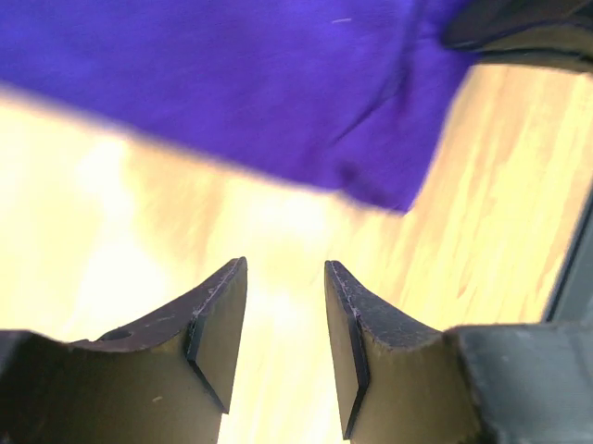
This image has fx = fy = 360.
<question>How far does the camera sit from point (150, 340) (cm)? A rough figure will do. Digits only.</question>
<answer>8</answer>
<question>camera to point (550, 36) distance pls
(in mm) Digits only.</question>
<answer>160</answer>
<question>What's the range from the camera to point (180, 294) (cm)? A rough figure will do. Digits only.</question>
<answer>10</answer>
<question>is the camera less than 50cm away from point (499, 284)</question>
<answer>Yes</answer>
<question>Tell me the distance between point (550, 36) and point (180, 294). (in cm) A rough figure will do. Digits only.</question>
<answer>19</answer>
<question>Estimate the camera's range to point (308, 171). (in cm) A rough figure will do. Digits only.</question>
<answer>24</answer>
